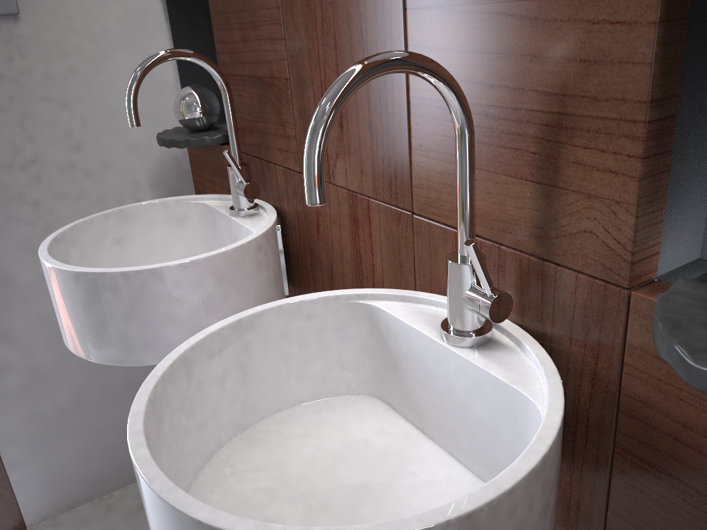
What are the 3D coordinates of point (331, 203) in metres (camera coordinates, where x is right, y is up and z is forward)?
(-0.03, 0.10, 0.98)

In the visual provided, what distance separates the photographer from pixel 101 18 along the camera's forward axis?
54.2 inches

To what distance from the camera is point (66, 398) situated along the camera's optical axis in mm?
1582

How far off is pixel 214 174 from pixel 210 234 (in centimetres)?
20

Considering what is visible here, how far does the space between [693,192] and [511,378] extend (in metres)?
0.24

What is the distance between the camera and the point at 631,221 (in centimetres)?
52

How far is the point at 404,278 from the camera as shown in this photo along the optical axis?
85cm

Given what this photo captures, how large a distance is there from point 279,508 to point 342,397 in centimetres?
21

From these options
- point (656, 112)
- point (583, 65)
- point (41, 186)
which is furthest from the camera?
point (41, 186)

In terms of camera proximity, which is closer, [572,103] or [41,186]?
[572,103]

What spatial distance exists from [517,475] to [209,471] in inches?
15.8

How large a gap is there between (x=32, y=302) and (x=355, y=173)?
3.26 ft

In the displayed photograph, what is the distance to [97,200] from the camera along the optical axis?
1.48 meters

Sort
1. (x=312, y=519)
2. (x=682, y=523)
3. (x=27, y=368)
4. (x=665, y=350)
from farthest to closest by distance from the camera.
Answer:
(x=27, y=368) → (x=312, y=519) → (x=682, y=523) → (x=665, y=350)

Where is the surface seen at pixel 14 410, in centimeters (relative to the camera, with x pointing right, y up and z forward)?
(-84, -36, 152)

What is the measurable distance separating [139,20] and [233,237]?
2.05ft

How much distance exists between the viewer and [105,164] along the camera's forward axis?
4.82ft

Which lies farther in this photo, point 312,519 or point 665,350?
point 312,519

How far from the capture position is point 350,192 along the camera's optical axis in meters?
0.92

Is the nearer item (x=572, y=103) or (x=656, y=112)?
(x=656, y=112)

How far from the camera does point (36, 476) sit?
1.60 meters

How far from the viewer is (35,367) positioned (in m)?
1.52

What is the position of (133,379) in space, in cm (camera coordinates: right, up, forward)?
(-60, -31, 167)
